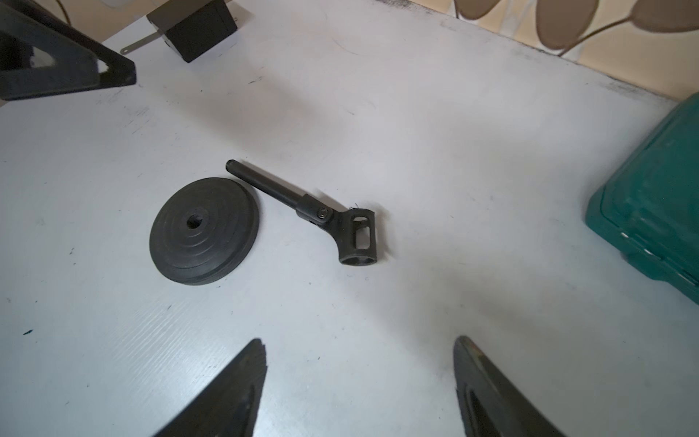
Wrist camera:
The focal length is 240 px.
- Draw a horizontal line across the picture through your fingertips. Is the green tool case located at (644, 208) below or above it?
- Above.
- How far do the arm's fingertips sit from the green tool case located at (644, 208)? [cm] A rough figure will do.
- 25 cm.
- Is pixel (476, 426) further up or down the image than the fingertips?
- Down.
